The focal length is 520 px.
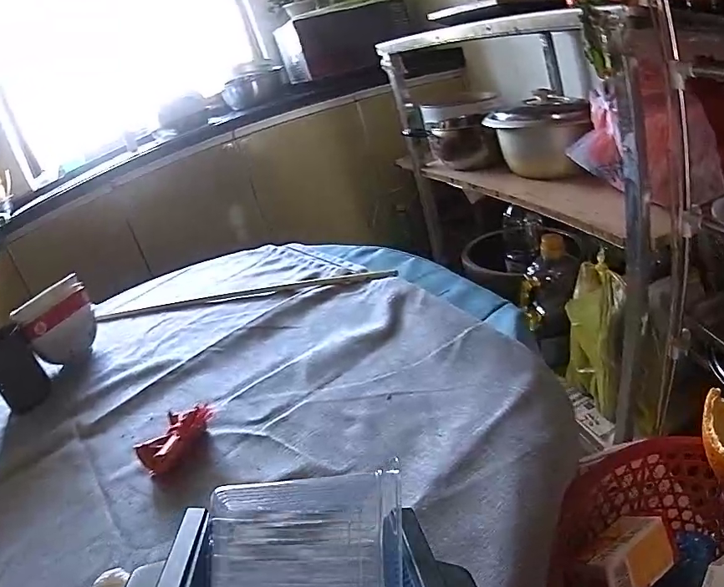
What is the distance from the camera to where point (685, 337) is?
0.621m

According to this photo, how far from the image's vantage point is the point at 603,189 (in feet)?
2.604

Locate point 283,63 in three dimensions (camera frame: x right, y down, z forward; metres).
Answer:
(-0.289, -0.971, 1.972)

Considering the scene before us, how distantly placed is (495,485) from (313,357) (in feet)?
0.802

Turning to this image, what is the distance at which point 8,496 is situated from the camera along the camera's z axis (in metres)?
0.412

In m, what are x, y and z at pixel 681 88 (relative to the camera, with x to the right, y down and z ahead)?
(0.373, -0.255, 0.480)

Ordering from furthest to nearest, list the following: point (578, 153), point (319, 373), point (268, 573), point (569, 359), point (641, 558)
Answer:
point (569, 359) → point (578, 153) → point (319, 373) → point (641, 558) → point (268, 573)

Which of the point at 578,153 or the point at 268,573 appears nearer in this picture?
the point at 268,573

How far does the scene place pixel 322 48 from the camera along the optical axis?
5.639ft

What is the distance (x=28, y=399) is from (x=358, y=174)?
1363mm

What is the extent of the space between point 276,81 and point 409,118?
0.997 m

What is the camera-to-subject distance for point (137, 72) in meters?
1.943

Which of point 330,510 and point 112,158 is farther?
point 112,158

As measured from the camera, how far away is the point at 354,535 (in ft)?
0.343

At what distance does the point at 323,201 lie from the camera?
1739mm

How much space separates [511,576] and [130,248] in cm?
162.1

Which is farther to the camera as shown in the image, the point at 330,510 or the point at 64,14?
the point at 64,14

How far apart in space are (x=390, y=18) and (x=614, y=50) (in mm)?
1467

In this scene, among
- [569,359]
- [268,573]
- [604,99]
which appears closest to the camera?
[268,573]

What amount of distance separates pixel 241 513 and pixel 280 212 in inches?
65.17

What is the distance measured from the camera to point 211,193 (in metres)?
1.628

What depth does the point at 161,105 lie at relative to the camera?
1.610m

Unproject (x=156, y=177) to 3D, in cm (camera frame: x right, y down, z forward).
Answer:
(-65.1, -40.1, 156.2)
